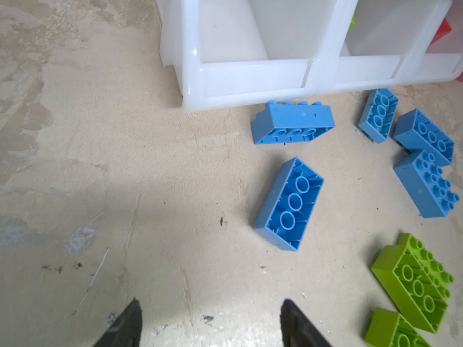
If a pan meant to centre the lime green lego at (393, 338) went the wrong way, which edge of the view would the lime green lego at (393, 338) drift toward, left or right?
Right
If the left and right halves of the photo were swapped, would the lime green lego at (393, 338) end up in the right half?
No
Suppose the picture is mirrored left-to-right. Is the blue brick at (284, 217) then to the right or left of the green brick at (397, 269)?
Right
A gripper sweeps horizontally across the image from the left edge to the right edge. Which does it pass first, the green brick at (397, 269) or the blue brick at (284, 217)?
The blue brick
